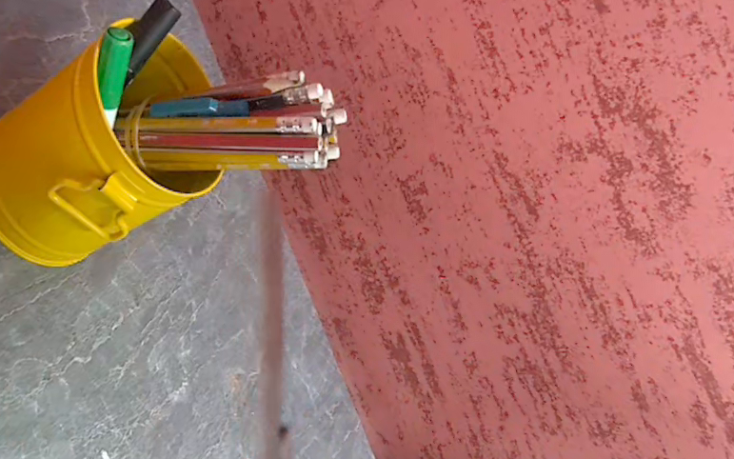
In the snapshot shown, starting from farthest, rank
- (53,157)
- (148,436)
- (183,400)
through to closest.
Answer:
(183,400) → (148,436) → (53,157)

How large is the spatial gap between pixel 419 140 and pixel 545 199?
11.7cm

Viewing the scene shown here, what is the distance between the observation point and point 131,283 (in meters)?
0.414

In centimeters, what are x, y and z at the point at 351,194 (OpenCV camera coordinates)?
(-1.9, -3.1, 63.3)

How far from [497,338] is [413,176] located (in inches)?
6.21

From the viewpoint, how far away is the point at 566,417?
60.4cm

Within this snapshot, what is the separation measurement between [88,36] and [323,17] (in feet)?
0.759

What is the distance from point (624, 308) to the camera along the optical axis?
1.856 feet

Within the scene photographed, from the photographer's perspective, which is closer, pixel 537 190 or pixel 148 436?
pixel 148 436

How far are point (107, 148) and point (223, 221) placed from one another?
9.20 inches

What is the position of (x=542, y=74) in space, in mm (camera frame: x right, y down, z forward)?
(136, -116, 549)

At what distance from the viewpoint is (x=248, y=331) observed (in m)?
0.502

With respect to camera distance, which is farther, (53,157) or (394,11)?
(394,11)

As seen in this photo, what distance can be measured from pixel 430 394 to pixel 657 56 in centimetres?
33.8

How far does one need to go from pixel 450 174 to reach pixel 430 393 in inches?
8.05

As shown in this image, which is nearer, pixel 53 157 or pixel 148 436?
pixel 53 157

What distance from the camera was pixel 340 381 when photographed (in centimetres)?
59.6

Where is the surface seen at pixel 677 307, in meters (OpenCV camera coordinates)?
(0.240, 0.058, 0.550)

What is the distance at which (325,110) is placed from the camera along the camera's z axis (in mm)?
321

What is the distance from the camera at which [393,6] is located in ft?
1.904

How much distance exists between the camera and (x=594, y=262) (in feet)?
1.853

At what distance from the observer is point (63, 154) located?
11.71 inches

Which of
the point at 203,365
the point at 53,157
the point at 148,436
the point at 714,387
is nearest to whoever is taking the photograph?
the point at 53,157
